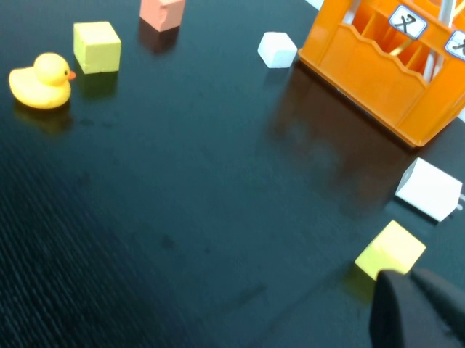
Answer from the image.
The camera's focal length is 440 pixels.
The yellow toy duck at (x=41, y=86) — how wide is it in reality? 51mm
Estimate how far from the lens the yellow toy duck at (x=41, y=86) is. 375mm
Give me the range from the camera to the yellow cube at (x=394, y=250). 353mm
